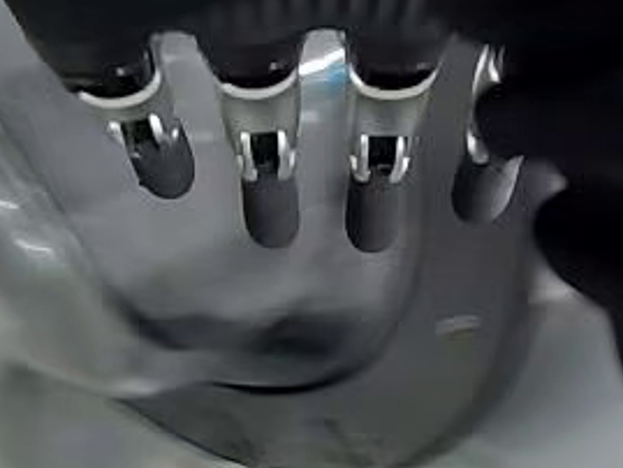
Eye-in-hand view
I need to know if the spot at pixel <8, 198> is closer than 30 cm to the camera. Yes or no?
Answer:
No
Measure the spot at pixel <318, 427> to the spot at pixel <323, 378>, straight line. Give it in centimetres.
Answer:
About 4.0 cm
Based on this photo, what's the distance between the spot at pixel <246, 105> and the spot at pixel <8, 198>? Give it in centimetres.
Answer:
About 30.8 cm
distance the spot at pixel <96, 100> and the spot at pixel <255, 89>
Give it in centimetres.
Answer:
About 2.9 cm
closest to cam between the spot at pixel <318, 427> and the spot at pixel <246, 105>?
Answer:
The spot at pixel <246, 105>
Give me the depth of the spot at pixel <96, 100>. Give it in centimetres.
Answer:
About 13.3 cm
